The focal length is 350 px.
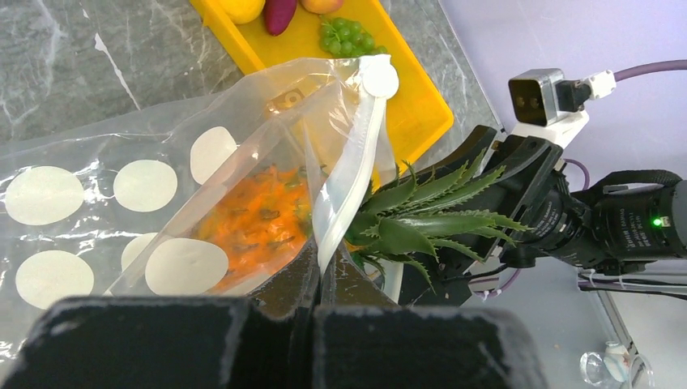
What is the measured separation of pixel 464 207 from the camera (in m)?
0.26

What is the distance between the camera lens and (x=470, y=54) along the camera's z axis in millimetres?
746

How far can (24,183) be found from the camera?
33.6 cm

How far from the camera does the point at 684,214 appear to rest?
0.772 ft

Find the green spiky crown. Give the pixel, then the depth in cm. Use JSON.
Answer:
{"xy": [403, 237], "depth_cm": 19.5}

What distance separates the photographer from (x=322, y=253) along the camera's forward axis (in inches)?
4.44

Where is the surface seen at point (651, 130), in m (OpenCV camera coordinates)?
(0.521, -0.112, 0.582)

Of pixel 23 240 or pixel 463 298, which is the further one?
pixel 463 298

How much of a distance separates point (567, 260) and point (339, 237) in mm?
286

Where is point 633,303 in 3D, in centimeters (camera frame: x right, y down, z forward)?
(70.6, 25.9, 83.9)

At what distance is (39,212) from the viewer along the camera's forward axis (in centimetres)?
33.6

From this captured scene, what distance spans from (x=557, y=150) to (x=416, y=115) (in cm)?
36.1

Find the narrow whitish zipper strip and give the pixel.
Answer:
(348, 162)

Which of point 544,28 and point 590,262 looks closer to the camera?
point 590,262

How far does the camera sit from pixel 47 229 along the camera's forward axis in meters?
0.34

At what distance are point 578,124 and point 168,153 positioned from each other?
0.41m

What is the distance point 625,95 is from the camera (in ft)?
1.93

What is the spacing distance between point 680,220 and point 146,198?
1.498ft

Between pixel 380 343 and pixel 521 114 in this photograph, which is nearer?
pixel 380 343
